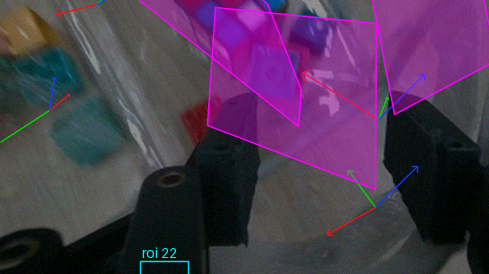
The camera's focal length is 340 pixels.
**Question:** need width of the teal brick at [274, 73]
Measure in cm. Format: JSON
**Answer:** {"answer_cm": 3.3}

